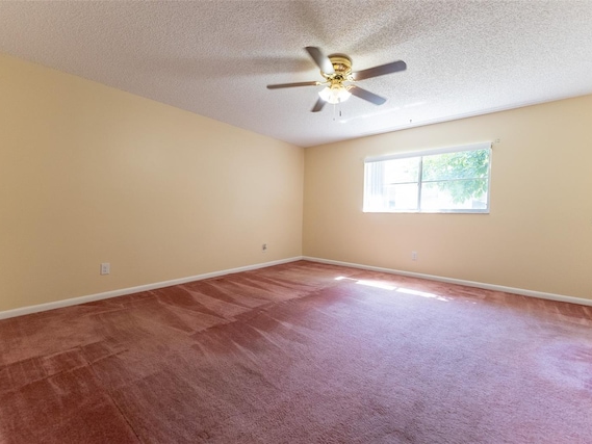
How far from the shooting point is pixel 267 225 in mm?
5034

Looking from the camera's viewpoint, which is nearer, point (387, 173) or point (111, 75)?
point (111, 75)

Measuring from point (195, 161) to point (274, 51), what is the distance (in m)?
2.13

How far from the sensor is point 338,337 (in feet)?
7.19

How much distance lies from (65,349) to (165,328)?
2.23ft

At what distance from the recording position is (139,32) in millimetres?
2063

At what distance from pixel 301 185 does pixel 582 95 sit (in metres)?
4.28

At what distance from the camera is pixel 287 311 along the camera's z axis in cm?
274

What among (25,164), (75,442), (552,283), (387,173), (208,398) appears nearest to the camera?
(75,442)

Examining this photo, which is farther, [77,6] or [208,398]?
[77,6]

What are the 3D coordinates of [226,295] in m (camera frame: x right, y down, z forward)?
(-0.87, 0.92, 3.21)

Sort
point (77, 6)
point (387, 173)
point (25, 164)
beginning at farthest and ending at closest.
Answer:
point (387, 173)
point (25, 164)
point (77, 6)

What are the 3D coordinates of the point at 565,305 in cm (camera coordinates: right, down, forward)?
(317, 98, 303)

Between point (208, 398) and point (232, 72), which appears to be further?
point (232, 72)

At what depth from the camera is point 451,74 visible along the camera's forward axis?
103 inches

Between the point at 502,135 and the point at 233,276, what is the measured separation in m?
4.41

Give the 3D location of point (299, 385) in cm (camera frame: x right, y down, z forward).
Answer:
(2, 100, 157)

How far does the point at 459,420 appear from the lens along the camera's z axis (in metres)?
1.32

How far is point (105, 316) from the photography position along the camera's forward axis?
8.24 ft

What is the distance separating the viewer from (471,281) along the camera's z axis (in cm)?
376

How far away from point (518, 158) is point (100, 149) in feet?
17.1

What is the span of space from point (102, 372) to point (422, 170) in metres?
4.60

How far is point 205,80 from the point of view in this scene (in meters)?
2.80
